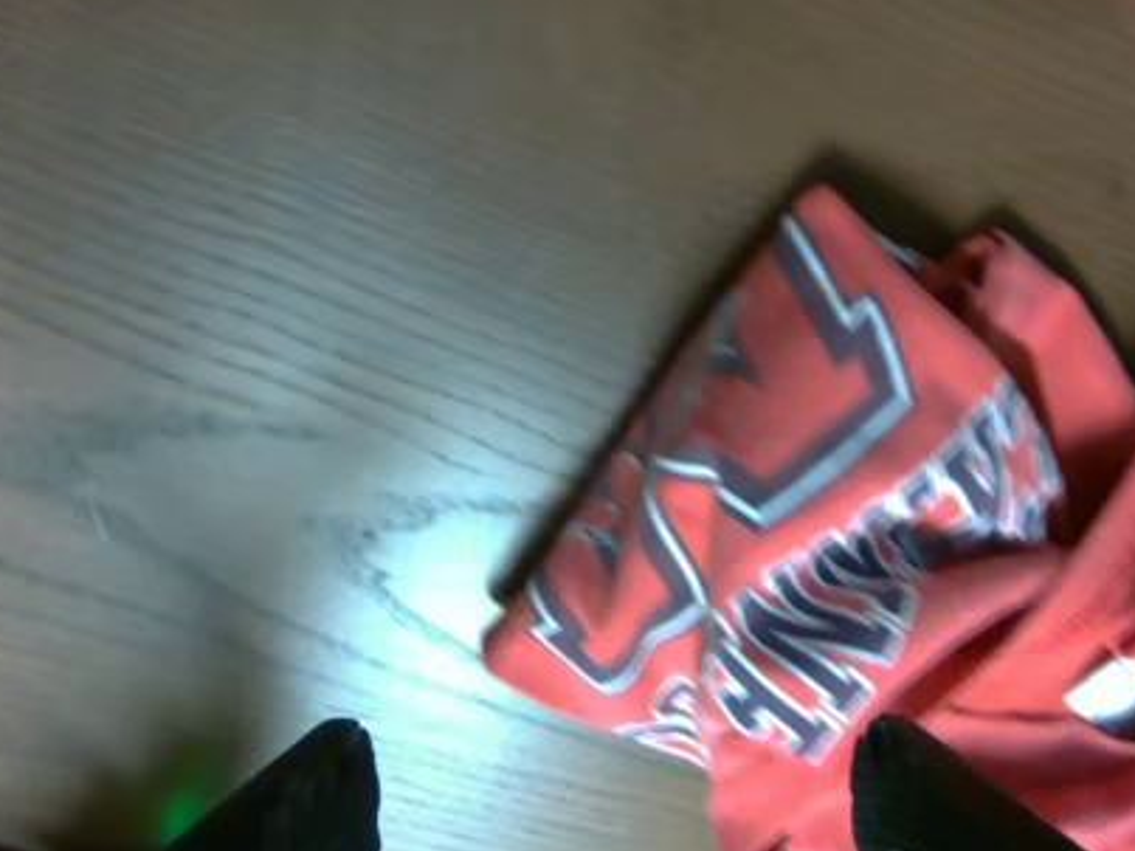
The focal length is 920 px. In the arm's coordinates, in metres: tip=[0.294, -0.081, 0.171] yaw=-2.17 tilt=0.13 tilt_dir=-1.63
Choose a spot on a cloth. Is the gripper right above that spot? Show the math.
Cloth: at (902, 514)
Going straight down, the gripper lands at: (542, 318)
Error right in the picture ≈ 0.089 m
Error up in the picture ≈ -0.038 m
Picture right, in the arm's axes = (cos(yaw), sin(yaw)) = (cos(-2.17), sin(-2.17)) = (-0.564, -0.826)
Picture up, in the arm's axes = (-sin(yaw), cos(yaw)) = (0.826, -0.564)
Move = error right × picture right + error up × picture up = 0.089 × (-0.564, -0.826) + (-0.038) × (0.826, -0.564) = (-0.082, -0.052) m
New position = tip + move = (0.294, -0.081) + (-0.082, -0.052) = (0.212, -0.133) m
Length of the move = √((-0.082)² + (-0.052)²) = 0.097 m
Lined up (within 0.02 m)? 0.097 ≥ 0.02, so no
